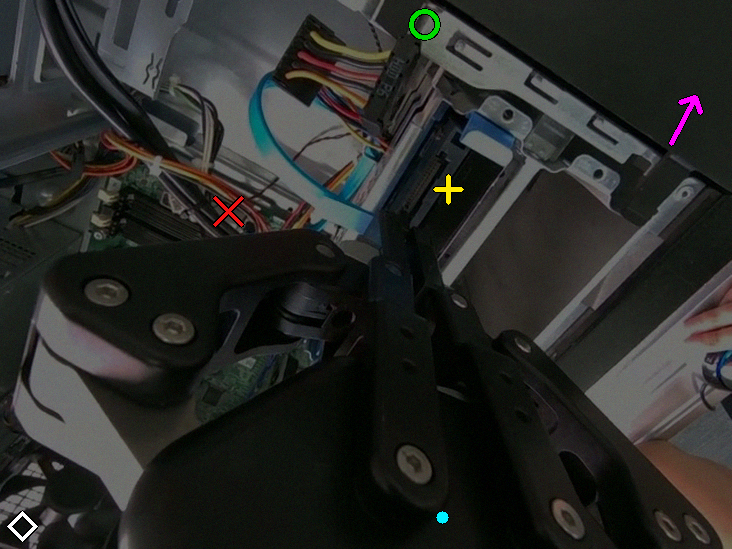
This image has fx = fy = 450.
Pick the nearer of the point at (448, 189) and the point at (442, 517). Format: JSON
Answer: {"answer": "point at (442, 517)"}
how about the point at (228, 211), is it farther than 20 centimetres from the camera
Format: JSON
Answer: {"answer": true}
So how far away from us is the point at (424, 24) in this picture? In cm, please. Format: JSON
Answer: {"answer_cm": 11.8}
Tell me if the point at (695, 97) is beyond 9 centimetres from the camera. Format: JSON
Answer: {"answer": true}
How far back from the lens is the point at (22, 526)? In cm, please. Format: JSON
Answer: {"answer_cm": 29.9}
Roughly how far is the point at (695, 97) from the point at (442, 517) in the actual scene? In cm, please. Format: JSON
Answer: {"answer_cm": 12.3}
